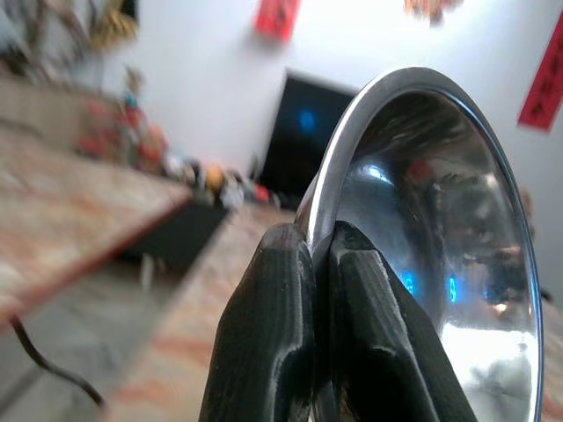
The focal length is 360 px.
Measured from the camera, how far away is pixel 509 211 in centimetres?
18.7

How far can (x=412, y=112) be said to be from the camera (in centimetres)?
14.0

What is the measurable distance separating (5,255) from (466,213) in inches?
23.05

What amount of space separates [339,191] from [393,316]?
0.117ft

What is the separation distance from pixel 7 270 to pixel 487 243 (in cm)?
55.1

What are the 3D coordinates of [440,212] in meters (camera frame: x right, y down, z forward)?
(0.082, 0.000, 0.189)

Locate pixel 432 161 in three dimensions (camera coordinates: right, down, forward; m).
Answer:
(0.072, -0.025, 0.174)

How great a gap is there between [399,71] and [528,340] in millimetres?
156

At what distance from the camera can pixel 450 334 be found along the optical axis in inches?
7.43

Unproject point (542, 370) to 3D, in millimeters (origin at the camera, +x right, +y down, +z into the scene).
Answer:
(126, 77, 176)

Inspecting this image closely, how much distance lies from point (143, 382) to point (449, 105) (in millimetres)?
349

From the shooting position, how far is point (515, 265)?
190mm

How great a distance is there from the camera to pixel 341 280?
7.1 cm

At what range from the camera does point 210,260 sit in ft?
2.207

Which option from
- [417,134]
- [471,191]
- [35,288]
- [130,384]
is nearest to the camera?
[417,134]

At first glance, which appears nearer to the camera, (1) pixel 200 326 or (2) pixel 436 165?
(2) pixel 436 165

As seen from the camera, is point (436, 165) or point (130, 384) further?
point (130, 384)

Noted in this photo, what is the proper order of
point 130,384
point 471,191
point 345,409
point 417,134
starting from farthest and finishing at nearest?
point 130,384, point 471,191, point 417,134, point 345,409

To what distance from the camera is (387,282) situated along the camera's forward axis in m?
0.068

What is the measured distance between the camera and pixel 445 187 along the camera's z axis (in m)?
0.185

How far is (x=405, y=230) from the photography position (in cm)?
18.0

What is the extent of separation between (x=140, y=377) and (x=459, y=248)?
12.38 inches

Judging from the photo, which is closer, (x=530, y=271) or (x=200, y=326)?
(x=530, y=271)
